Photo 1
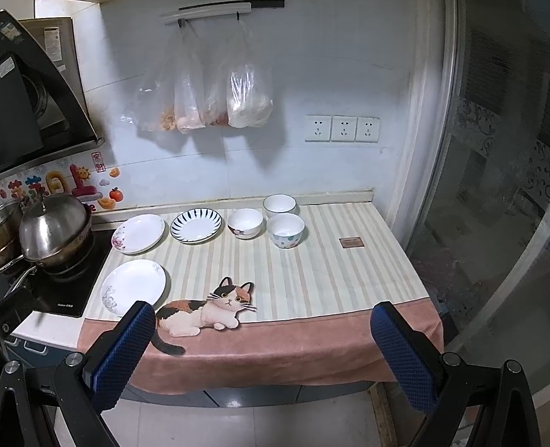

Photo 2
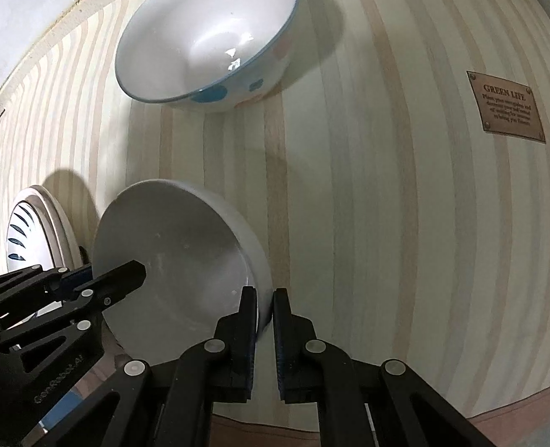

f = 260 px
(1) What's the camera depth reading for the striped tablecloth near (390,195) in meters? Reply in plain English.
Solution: Looking through the camera, the striped tablecloth near (390,195) is about 0.145 metres away.
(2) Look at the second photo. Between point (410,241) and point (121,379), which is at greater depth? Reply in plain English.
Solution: Seen from the camera, of point (410,241) and point (121,379) the further one is point (410,241).
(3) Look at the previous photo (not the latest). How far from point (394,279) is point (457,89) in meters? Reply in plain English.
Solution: The real-world distance between point (457,89) and point (394,279) is approximately 0.581 metres.
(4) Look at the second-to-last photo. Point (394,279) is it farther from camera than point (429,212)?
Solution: No
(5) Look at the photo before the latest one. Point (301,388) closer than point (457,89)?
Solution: No
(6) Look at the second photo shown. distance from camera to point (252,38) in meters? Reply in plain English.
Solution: Point (252,38) appears at a camera distance of 0.158 metres.
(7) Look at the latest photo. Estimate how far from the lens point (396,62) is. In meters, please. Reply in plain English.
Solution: The range from the camera to point (396,62) is 0.137 metres.
